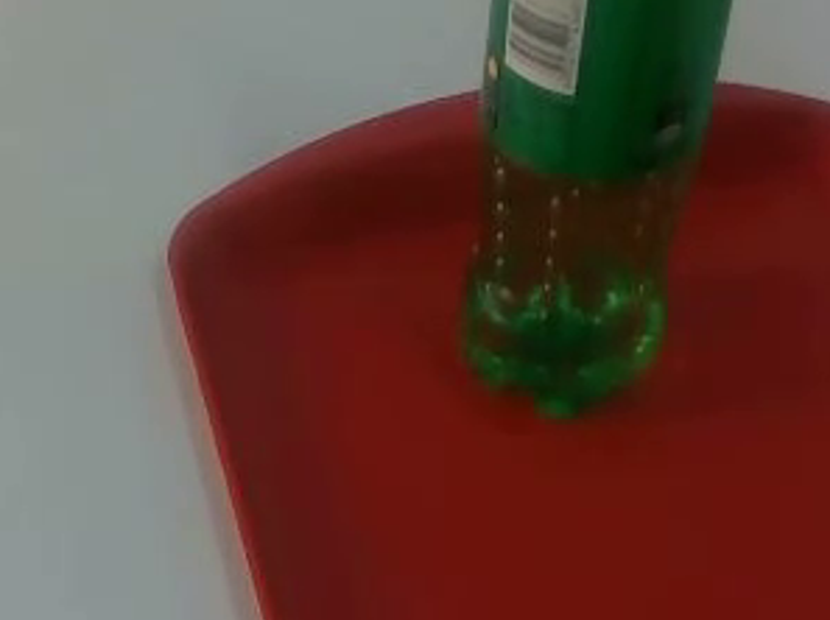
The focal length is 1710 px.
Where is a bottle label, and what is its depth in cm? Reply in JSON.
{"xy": [602, 62], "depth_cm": 43.4}
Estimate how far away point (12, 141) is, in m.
0.641
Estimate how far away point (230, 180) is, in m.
0.621
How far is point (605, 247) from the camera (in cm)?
49.0
